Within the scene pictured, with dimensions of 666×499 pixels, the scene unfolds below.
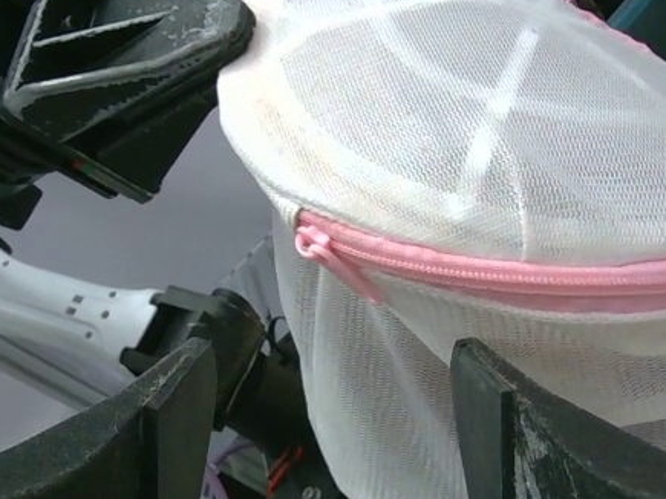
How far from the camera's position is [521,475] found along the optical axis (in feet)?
0.299

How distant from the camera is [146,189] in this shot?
0.237 m

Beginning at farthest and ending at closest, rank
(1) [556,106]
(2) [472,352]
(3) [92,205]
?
(3) [92,205] > (1) [556,106] > (2) [472,352]

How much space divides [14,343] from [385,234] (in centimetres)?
71.2

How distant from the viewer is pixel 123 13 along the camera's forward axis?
0.217 meters

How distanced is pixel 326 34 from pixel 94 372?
2.338 feet

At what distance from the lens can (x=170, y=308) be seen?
46.6cm

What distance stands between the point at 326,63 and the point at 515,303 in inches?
2.91

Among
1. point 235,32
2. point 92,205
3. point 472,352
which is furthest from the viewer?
point 92,205

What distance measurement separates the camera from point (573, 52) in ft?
0.541

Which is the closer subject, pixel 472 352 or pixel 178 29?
pixel 472 352

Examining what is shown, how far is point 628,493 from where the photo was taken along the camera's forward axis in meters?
0.061

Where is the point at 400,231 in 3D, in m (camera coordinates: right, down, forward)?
(0.014, -0.004, 0.138)

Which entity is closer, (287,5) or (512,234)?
(512,234)

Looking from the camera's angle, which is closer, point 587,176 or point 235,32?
point 587,176

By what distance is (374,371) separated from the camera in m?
0.173

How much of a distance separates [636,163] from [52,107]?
0.525 ft

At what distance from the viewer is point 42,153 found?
0.733 ft

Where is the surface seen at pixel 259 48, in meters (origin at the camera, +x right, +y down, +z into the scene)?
(-0.019, -0.052, 0.174)

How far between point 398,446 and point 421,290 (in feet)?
0.195

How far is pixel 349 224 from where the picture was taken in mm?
142

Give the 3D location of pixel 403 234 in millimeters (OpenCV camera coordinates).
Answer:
(15, -3, 138)
